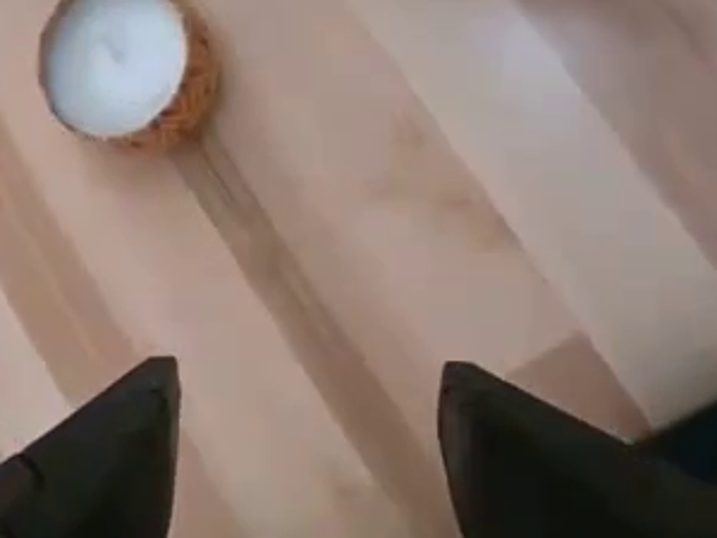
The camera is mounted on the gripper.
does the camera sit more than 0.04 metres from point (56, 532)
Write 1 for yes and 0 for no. 1
